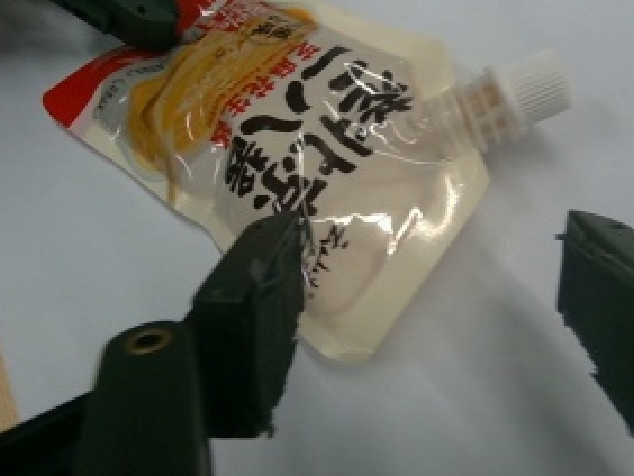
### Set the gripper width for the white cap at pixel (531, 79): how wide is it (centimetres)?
I'd say 1.7 centimetres.

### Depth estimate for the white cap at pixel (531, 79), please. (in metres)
0.135 metres.

